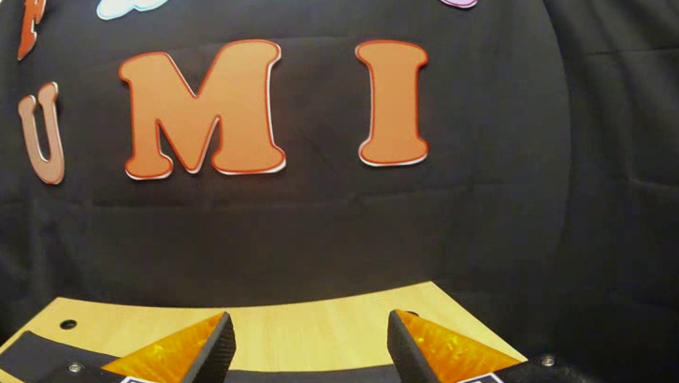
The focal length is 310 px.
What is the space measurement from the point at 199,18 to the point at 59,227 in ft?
2.395

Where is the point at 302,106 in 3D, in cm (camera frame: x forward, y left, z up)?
(61.2, 7.6, 20.5)

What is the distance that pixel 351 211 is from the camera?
27.42 inches

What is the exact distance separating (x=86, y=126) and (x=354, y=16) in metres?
0.707

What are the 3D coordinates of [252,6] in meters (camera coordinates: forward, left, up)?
(0.534, 0.182, 0.474)

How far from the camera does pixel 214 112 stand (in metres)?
0.572

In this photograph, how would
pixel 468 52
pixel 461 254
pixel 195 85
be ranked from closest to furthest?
pixel 195 85, pixel 468 52, pixel 461 254

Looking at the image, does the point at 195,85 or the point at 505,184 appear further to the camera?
the point at 505,184

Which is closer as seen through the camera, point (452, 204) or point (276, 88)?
point (276, 88)

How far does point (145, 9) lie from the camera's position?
472 mm

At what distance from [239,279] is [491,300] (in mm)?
739

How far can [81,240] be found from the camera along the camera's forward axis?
0.571 metres

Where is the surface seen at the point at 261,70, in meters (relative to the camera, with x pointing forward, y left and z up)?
(0.571, 0.159, 0.290)

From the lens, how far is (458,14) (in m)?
0.634

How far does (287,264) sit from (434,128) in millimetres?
514

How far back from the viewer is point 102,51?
0.470 metres

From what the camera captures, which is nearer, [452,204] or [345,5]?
[345,5]

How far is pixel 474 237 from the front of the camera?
0.794 meters

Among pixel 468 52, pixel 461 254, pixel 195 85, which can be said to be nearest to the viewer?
pixel 195 85

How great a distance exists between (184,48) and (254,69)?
0.177m

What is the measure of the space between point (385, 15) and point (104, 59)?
0.689 m

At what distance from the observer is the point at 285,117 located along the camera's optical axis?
2.001 ft

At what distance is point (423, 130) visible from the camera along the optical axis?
0.684 m
